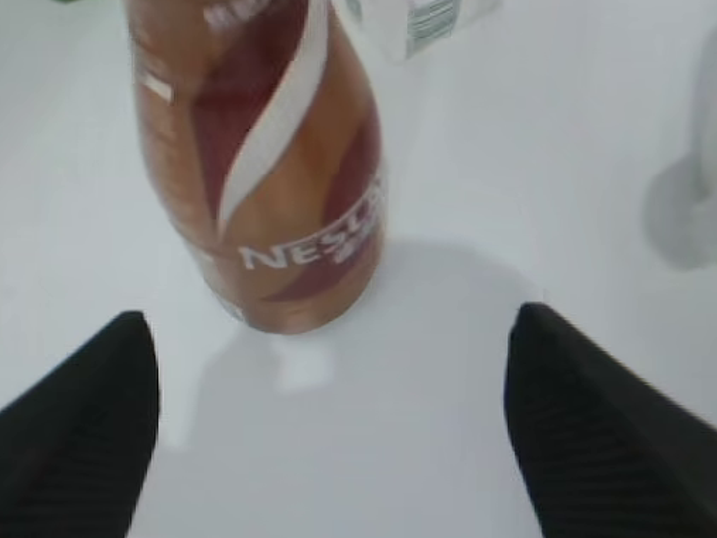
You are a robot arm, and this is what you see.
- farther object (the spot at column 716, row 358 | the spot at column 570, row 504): the spot at column 716, row 358
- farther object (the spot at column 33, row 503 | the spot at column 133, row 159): the spot at column 133, row 159
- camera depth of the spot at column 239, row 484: 0.226 m
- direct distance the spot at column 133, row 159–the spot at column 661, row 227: 0.204 m
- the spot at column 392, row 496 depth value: 0.219 m
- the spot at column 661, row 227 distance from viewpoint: 0.241 m
